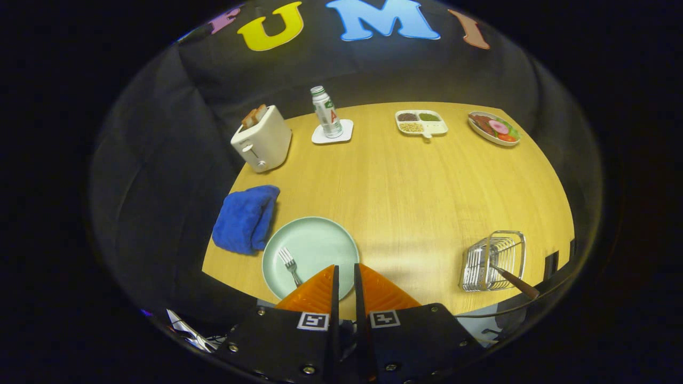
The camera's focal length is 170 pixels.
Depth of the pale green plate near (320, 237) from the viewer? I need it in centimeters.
34.3 cm
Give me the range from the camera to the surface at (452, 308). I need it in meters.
0.193 m
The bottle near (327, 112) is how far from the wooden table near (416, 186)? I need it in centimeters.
36.1 cm
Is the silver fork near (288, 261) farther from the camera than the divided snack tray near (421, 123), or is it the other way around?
the divided snack tray
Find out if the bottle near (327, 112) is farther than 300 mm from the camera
yes
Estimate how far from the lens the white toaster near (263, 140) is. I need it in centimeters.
43.1 cm
